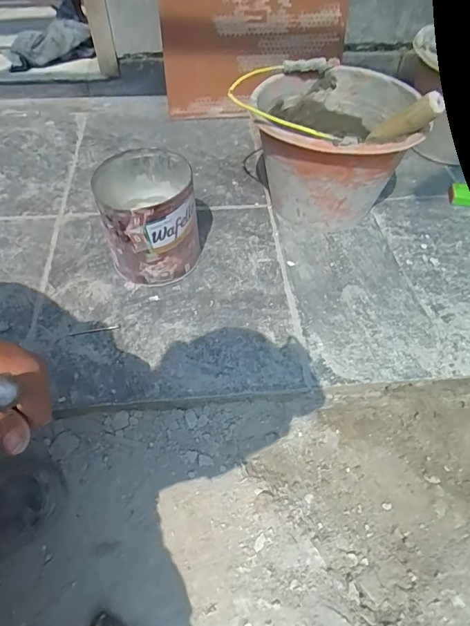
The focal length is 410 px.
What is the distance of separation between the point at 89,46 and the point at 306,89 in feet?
2.246

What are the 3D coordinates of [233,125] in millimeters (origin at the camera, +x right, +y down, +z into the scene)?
(-3, -457, 1007)

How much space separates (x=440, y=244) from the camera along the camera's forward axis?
755 mm

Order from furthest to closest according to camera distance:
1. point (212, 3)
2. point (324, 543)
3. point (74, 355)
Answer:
1. point (212, 3)
2. point (74, 355)
3. point (324, 543)

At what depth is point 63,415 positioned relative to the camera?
0.562 metres

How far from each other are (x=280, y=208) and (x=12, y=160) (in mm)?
598

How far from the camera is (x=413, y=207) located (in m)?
0.821

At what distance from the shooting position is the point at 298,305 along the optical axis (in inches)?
26.04

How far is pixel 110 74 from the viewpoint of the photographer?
1054mm

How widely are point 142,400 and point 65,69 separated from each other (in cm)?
98.2

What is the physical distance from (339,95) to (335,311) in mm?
435

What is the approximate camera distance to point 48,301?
662 millimetres

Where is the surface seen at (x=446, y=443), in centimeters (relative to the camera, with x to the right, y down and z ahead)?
(32.5, 20.1, 63.4)

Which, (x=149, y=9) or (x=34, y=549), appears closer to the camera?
(x=34, y=549)

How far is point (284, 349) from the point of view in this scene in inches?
24.03

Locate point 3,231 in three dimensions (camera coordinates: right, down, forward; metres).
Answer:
(-0.426, -0.151, 0.761)

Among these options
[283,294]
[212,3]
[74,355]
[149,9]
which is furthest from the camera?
[149,9]

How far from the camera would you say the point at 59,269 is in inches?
27.65

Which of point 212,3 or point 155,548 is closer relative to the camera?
point 155,548

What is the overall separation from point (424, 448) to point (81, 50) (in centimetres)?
123.5

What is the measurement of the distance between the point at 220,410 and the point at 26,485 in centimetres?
25.4

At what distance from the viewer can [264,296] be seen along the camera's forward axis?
67.4 centimetres

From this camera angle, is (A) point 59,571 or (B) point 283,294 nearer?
(A) point 59,571
